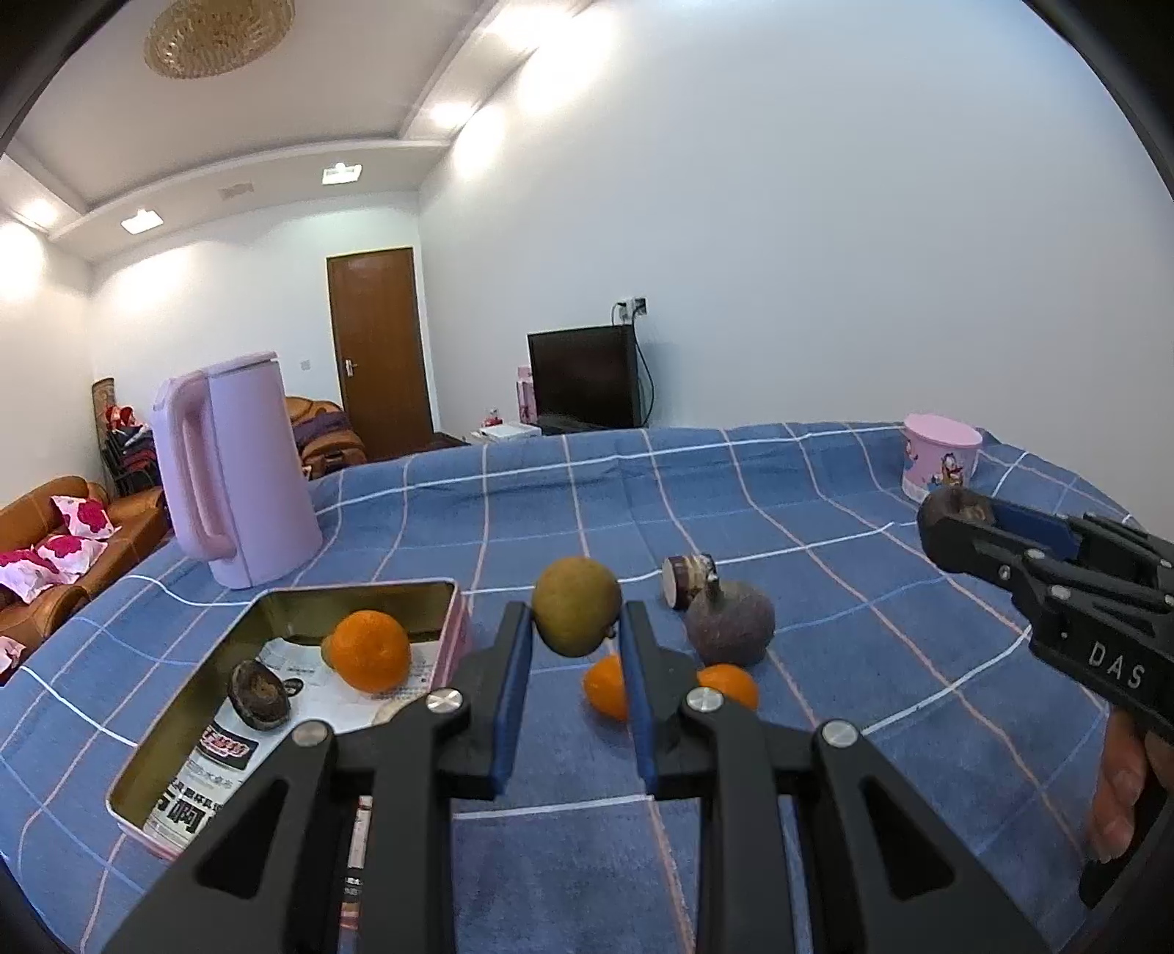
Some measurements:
- In a camera coordinate system whose z axis points into the scene, would the green-brown round fruit near (x=577, y=597) sit at a lower z than the lilac kettle?
- Yes
- Knock the green-brown round fruit near (x=577, y=597) into the lilac kettle: which way does the lilac kettle go on camera, right or left?
- Left
- After a quarter turn clockwise, is the green-brown round fruit near (x=577, y=597) above or below the lilac kettle?
- Below
- Suppose a laser rangefinder on the camera measures both. Which reflection returns later, the green-brown round fruit near (x=577, y=597) or the lilac kettle?
- The lilac kettle
- Hit the pink tin near (x=939, y=445) sideways toward the nearest side edge of the frame. Which way is that, right or left?
- Right
